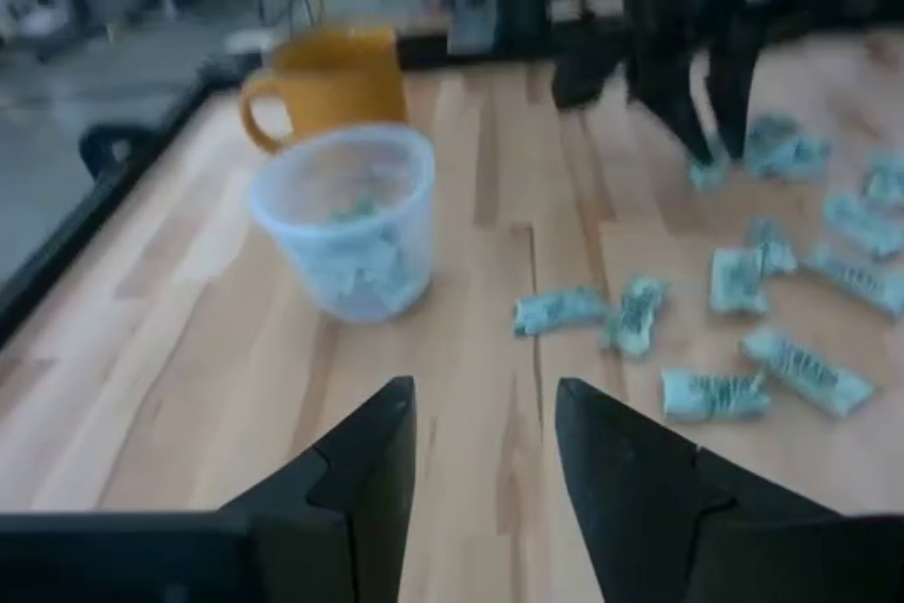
Should a stitched panorama frame go on the right or left edge to reveal more space on the orange mug at pixel 335,77's side of the gripper? Answer: Left
If you rotated this photo by 180 degrees, would the orange mug at pixel 335,77 be the higher of the two, compared with the pale green paper sachet at pixel 889,287? Answer: No
Suppose the pale green paper sachet at pixel 889,287 and a cup placed at the exact middle of the image trade positions. Which way does the cup travel, right or left? Answer: Right
